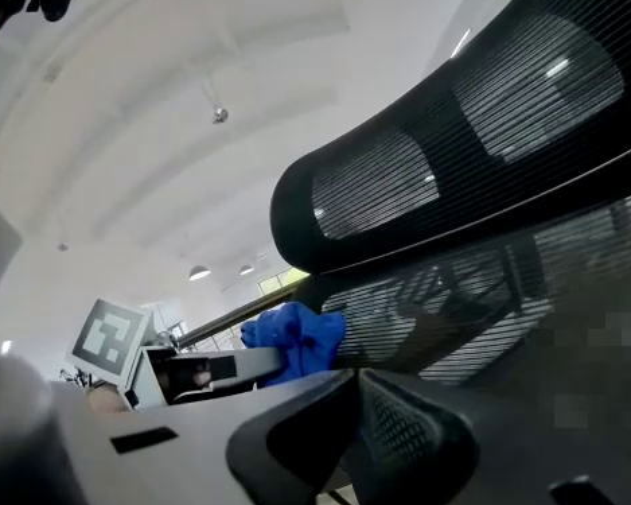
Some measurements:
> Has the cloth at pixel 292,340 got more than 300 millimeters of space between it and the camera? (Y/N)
N.
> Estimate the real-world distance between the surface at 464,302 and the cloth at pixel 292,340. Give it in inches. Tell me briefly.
Between the surface at 464,302 and the cloth at pixel 292,340, the distance is 6 inches.
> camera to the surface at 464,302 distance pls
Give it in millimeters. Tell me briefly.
Relative to the camera, the surface at 464,302 sits at a depth of 125 millimeters.
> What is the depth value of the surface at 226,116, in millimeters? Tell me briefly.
Relative to the camera, the surface at 226,116 sits at a depth of 1949 millimeters.
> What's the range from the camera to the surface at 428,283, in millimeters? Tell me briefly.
The depth of the surface at 428,283 is 149 millimeters.
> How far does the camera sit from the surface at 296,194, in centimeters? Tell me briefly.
The distance from the camera to the surface at 296,194 is 21 centimeters.
